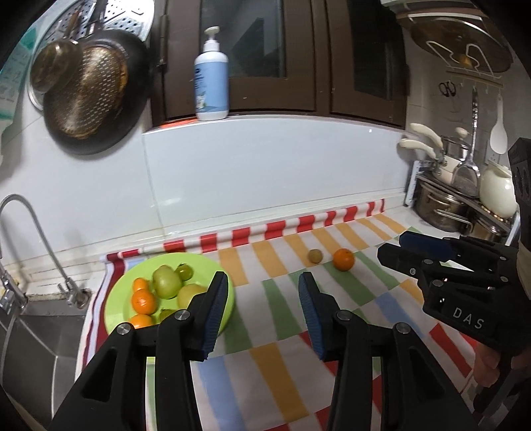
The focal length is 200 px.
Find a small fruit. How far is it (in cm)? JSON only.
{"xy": [343, 258], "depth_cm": 33.6}
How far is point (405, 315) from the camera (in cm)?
24.4
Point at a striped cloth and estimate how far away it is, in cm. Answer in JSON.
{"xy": [262, 377], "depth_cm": 19.1}
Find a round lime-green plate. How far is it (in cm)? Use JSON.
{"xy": [118, 310], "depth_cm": 24.6}
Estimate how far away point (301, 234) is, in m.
0.449
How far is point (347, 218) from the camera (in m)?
0.492
